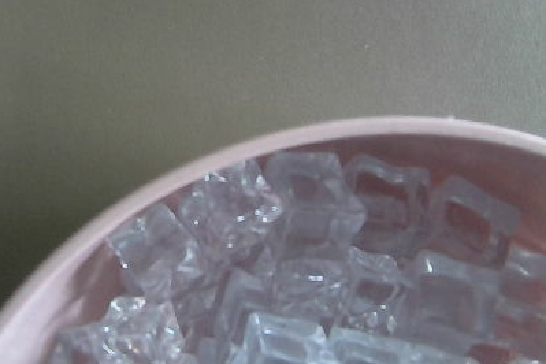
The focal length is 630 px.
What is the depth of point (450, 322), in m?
0.178
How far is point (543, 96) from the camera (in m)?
0.226
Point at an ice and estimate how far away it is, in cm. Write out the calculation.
Pixel: (472, 230)
Edges: (430, 207), (509, 236)
Size in pixels = √((509 - 430)² + (236 - 207)²) = 84 px
Real size ≈ 2.4 cm
Depth = focal length · real size / size in pixels = 630 · 2.4 / 84 = 18.0 cm
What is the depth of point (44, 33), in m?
0.216
